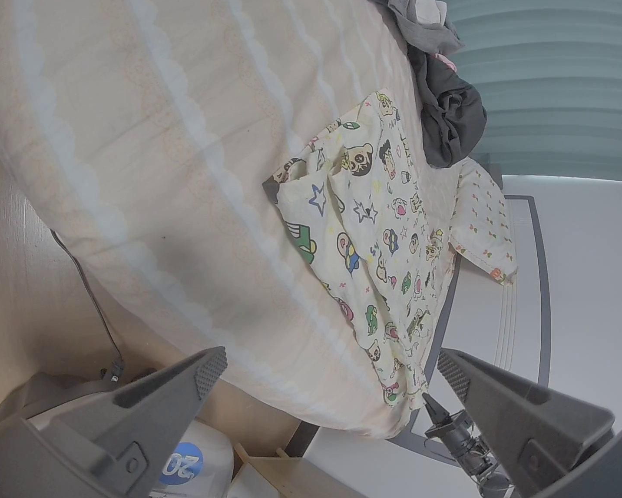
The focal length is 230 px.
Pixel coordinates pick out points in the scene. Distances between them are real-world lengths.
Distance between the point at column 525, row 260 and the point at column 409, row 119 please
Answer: Around 94.8 cm.
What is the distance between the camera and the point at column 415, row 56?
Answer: Around 40.9 cm.
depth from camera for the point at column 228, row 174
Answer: Around 15.1 cm.
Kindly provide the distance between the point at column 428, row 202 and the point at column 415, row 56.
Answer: Around 38.2 cm.
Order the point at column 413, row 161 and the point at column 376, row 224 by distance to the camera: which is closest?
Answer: The point at column 376, row 224.
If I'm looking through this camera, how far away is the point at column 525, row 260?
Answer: Around 78.7 cm.
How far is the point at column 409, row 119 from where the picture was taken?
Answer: Around 41.4 cm.
